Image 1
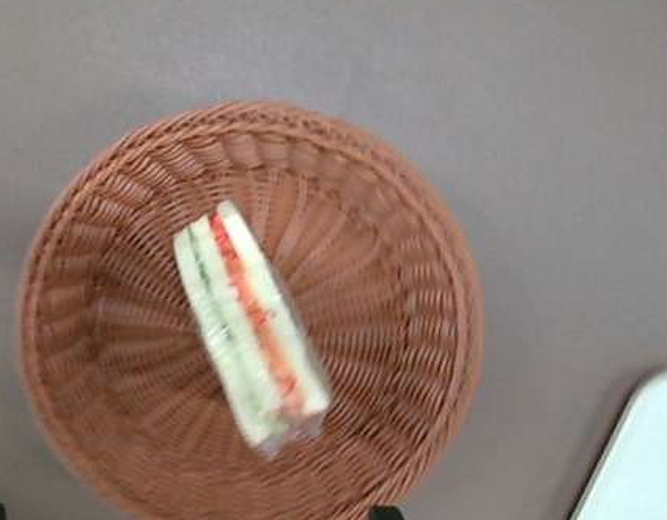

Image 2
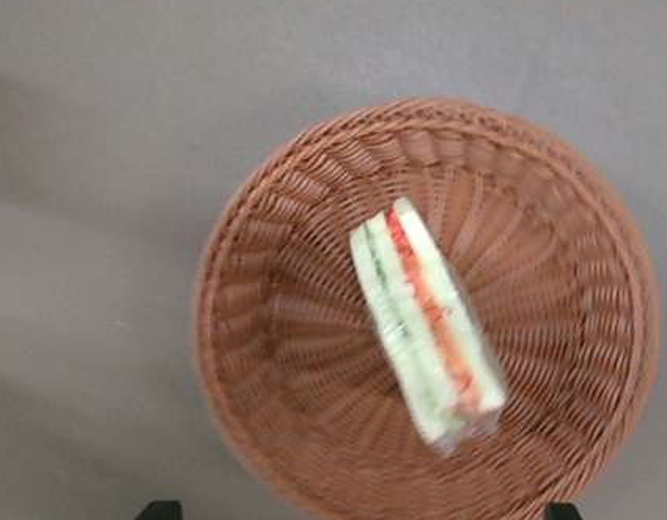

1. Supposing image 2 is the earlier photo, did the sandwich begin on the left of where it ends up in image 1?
No
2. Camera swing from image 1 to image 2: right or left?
Left
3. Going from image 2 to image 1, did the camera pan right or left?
Right
